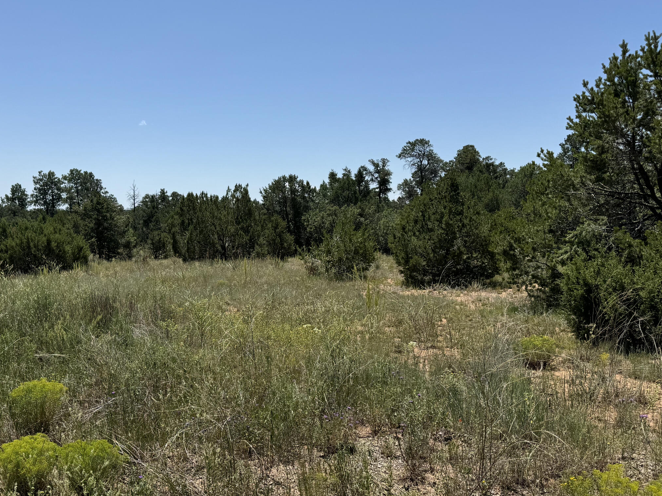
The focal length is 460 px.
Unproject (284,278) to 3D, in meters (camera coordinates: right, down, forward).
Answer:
(-1.43, 0.94, 13.65)

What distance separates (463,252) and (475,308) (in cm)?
596

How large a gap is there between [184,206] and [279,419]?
26.6m

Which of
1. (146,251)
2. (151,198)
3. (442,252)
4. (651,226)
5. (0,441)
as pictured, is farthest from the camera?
(151,198)

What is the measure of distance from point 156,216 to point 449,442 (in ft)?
156

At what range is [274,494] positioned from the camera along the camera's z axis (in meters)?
2.76

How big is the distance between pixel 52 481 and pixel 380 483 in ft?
6.68

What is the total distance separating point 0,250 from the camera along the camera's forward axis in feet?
57.2

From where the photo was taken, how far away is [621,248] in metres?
8.85

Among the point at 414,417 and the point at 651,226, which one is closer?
the point at 414,417

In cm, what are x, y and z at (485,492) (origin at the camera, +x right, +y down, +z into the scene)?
(88, 141, 268)

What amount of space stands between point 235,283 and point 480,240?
8563mm

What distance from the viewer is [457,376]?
444 centimetres

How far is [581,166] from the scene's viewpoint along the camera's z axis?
1027 cm

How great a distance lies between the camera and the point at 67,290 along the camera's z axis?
7.11 metres

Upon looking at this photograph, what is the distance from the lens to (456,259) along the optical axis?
15.6m

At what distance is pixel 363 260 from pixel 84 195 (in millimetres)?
59137

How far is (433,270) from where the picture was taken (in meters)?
15.5

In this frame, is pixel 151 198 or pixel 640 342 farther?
pixel 151 198

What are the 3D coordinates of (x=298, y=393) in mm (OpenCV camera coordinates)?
(-276, 1200, 3699)

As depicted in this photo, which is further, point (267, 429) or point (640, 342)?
point (640, 342)

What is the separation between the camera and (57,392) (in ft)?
11.5

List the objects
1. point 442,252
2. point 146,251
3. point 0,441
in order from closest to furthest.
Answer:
point 0,441, point 442,252, point 146,251
